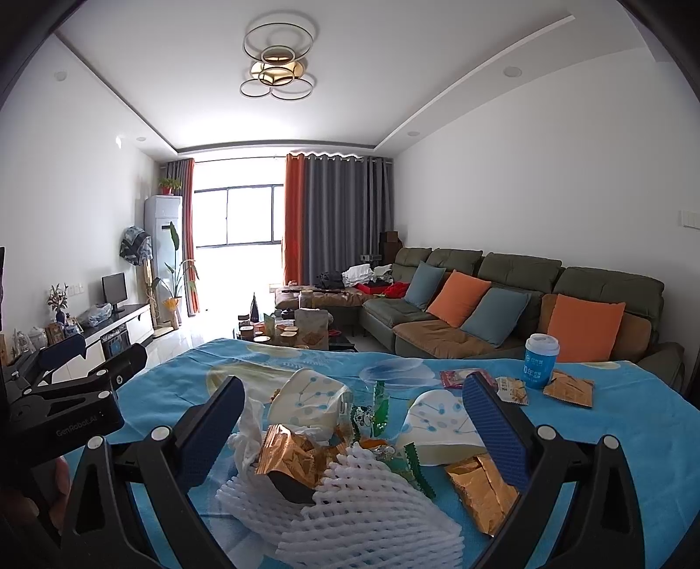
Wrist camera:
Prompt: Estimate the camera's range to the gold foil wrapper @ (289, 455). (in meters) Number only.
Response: 0.17

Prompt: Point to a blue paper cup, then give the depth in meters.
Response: (540, 360), 0.32 metres

